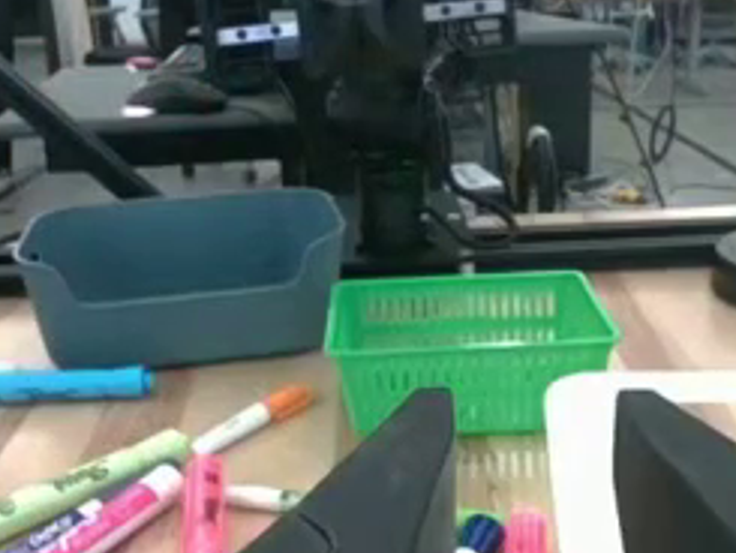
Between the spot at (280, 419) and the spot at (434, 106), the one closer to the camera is the spot at (280, 419).
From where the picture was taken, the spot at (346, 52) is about 22 inches away.
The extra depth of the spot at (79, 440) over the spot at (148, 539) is 4 inches.
